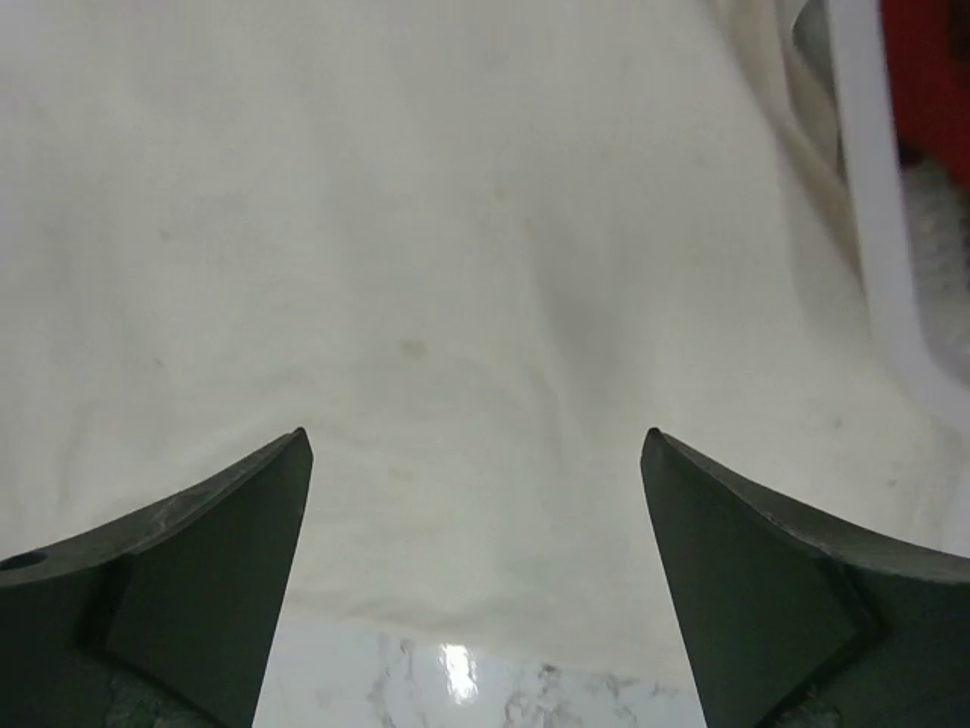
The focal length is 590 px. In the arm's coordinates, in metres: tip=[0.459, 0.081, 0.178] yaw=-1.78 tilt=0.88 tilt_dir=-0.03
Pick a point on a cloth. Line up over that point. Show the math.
Cloth: pixel (473, 241)
Where the gripper would land: (543, 403)
Offset right in the image ~ -0.038 m
Offset up in the image ~ 0.086 m
Image right, in the arm's axes = (cos(yaw), sin(yaw)) = (cos(-1.78), sin(-1.78)) = (-0.208, -0.978)
Image up, in the arm's axes = (-sin(yaw), cos(yaw)) = (0.978, -0.208)
Move = offset right * image right + offset up * image up = -0.038 * (-0.208, -0.978) + 0.086 * (0.978, -0.208) = (0.092, 0.019) m
Goal = tip + move = (0.459, 0.081) + (0.092, 0.019) = (0.551, 0.100) m
Length of the move = sqrt(0.092**2 + 0.019**2) = 0.094 m
Lined up to begin with (within 0.02 m)? 0.094 >= 0.02, so no
